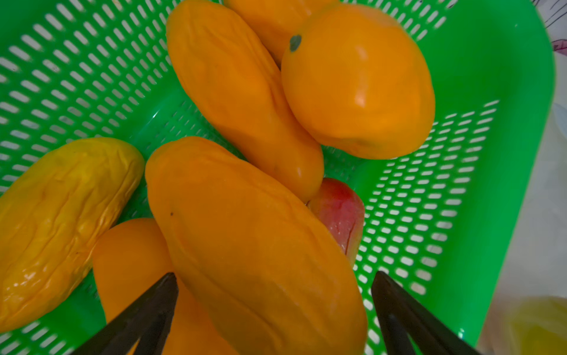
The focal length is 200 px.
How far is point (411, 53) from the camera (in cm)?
9.6
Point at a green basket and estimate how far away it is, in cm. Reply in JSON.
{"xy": [89, 80], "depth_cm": 13.1}
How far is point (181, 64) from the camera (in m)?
0.134
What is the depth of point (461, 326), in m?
0.092
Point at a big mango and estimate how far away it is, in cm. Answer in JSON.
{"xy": [258, 260], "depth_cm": 7.6}
